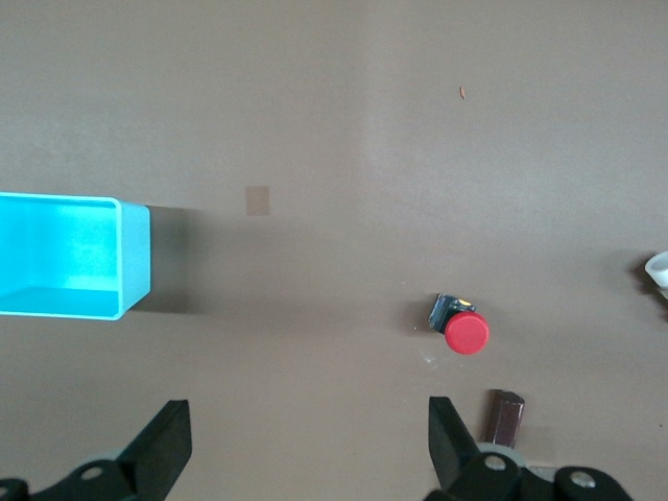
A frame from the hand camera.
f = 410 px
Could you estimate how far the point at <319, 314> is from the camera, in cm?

42.7 centimetres

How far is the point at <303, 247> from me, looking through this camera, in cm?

41.8 centimetres

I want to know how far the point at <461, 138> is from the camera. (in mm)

401 millimetres

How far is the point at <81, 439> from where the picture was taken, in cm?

44.6 centimetres

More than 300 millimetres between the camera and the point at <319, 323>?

Yep

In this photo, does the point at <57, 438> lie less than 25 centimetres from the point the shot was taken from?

Nope

